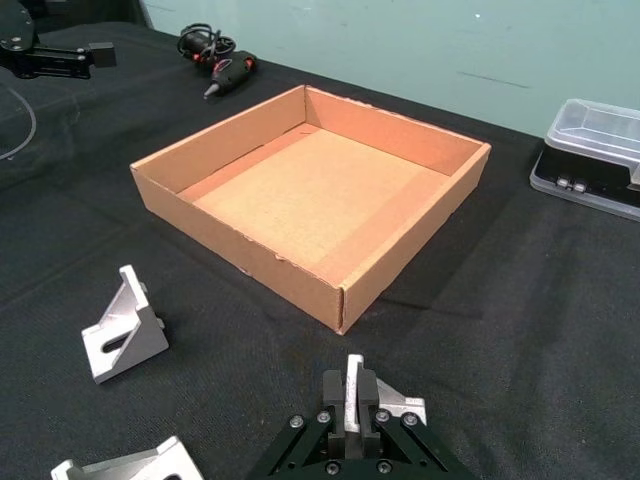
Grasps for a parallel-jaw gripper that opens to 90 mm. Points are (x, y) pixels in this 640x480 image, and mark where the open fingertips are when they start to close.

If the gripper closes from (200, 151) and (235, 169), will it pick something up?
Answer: Yes

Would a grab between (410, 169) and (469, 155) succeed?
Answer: Yes

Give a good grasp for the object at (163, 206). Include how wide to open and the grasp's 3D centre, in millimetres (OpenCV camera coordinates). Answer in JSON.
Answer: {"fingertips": [[177, 262], [245, 229]], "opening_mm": 53, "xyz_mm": [-74, 3, 273]}

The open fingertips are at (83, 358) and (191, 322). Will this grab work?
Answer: Yes

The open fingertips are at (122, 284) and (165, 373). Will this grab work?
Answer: Yes

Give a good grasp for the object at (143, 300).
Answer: [[109, 295], [142, 378]]

